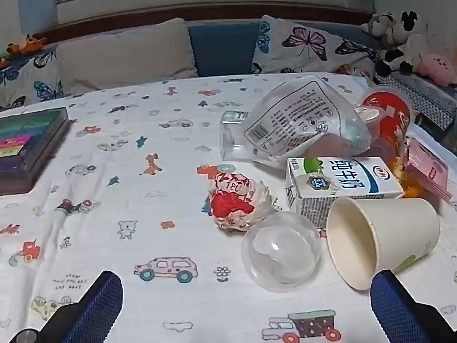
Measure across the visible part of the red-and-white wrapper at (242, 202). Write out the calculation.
Real size ~ 4.8 cm
Endpoints: (242, 174), (242, 230)
Apparent size = 230 - 174 = 56 px
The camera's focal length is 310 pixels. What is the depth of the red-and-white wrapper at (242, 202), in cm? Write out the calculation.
Distance from the camera = focal length * real size / apparent size = 310 * 4.8 / 56 = 26.6 cm
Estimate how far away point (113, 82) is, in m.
1.120
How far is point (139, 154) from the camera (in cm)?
40.4
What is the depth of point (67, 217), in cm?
29.5
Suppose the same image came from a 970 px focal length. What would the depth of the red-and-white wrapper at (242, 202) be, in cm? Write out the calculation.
Distance from the camera = focal length * real size / apparent size = 970 * 4.8 / 56 = 83.1 cm
